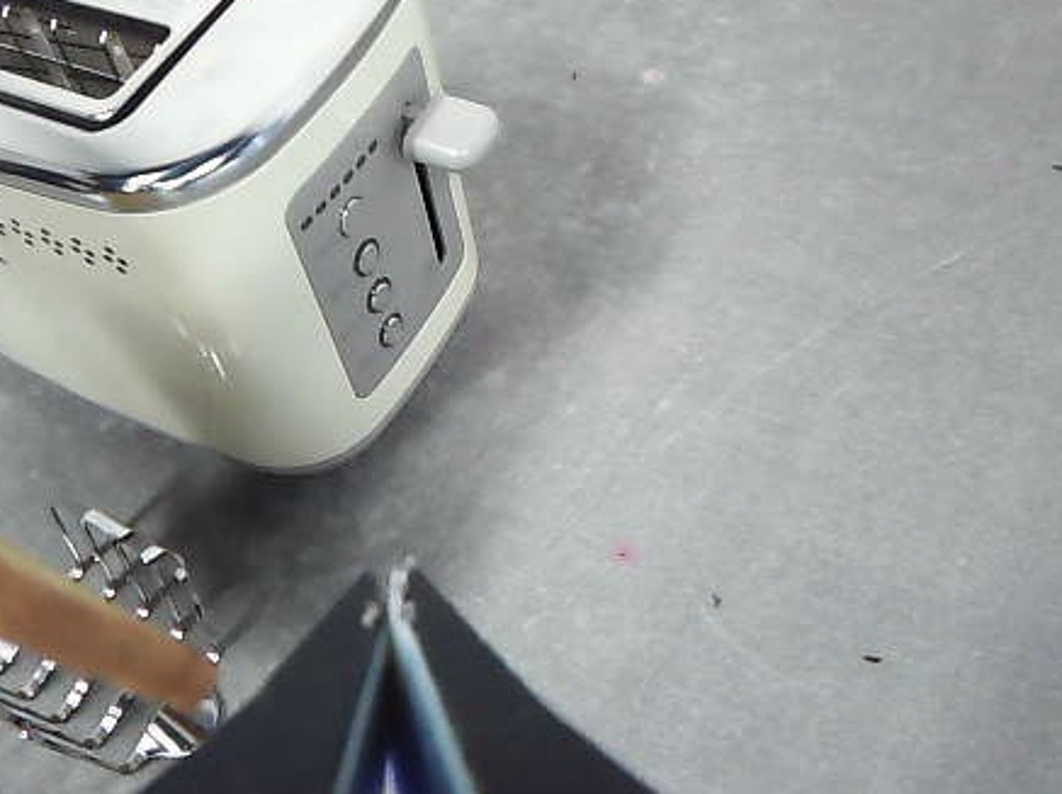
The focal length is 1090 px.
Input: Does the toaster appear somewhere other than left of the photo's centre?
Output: no
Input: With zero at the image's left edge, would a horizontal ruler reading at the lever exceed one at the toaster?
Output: yes
